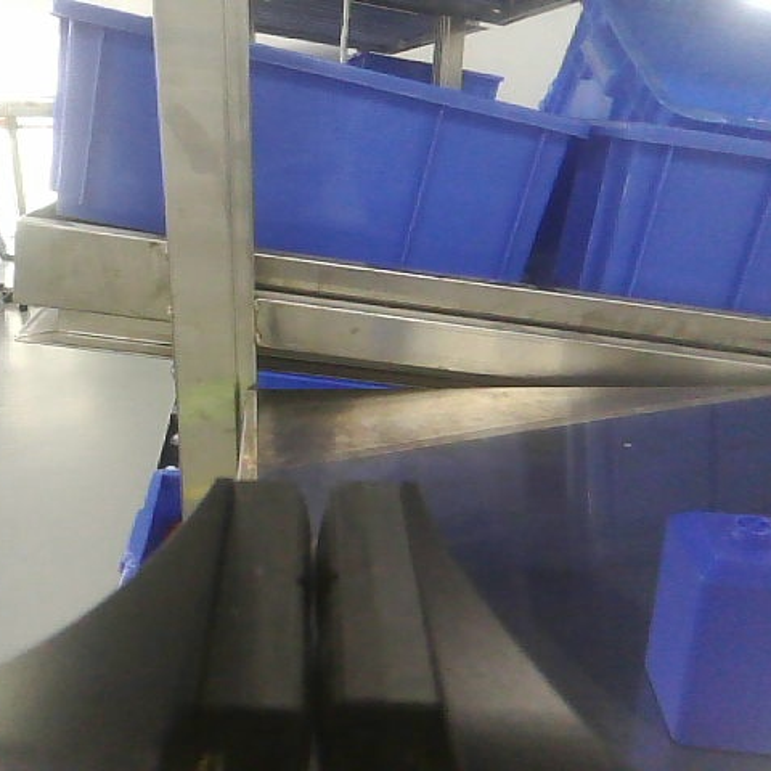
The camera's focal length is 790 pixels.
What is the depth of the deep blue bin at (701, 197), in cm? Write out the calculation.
Real size ≈ 14.5 cm
Endpoints: (687, 304), (710, 134)
Apparent size = √((710 - 687)² + (304 - 134)²) = 172 px
Depth = focal length × real size / apparent size = 790 × 14.5 / 172 = 66.6 cm
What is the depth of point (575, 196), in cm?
75.0
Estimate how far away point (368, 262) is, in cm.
68.6
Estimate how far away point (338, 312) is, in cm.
60.8
